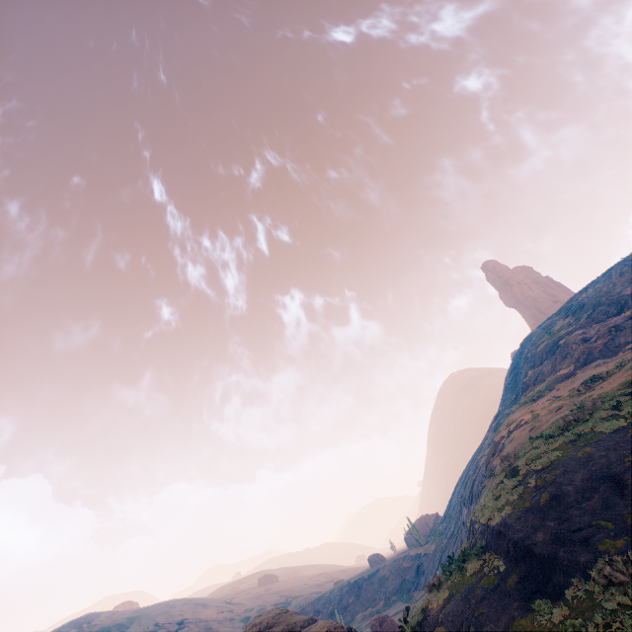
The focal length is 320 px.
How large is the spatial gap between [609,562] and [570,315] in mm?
50173

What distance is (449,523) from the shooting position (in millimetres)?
43562

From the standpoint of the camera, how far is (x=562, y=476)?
522 inches

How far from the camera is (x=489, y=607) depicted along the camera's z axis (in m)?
10.9

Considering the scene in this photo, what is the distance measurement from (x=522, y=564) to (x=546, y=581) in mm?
1051

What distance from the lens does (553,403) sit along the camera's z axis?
25953mm

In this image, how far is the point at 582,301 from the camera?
154 feet

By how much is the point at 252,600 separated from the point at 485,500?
251 ft

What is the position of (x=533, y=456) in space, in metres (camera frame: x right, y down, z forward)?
(10.95, 7.08, 15.89)

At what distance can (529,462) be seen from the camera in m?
15.9

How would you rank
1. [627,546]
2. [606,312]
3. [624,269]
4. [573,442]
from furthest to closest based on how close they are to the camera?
1. [624,269]
2. [606,312]
3. [573,442]
4. [627,546]

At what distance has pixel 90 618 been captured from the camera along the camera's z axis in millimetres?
66875

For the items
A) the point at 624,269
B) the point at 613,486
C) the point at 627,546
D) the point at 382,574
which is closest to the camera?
the point at 627,546

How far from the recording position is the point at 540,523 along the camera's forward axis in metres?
12.0

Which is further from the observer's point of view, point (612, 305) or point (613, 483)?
point (612, 305)

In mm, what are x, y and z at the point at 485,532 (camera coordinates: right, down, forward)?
(7566, 9684, 14117)

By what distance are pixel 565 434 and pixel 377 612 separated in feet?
141

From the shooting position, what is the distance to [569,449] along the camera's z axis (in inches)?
577

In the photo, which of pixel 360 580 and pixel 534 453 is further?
pixel 360 580

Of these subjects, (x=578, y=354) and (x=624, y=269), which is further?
(x=624, y=269)

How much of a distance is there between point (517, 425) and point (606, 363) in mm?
11104

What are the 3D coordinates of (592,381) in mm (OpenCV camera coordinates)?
(22464, 5345, 25719)

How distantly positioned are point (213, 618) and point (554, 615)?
76.1 m
